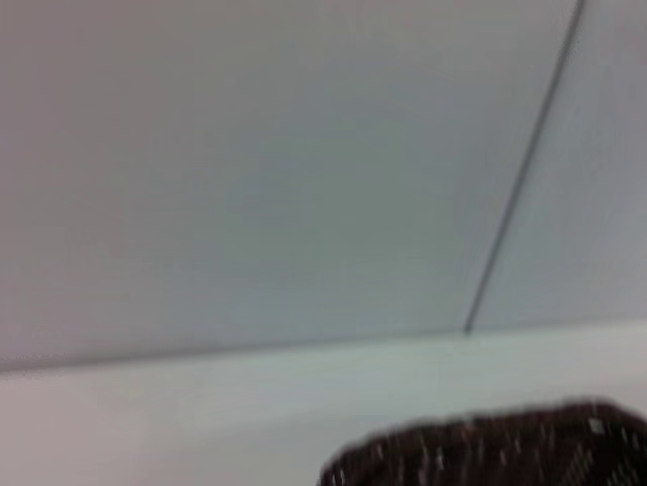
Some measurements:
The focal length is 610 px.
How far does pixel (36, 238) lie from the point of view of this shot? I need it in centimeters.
39.7 centimeters
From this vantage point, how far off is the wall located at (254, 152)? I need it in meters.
0.412 meters
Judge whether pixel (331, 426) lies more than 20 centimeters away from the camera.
Yep
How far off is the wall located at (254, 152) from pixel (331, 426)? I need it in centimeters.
20.8 centimeters
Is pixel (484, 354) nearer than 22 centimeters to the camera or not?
Nope
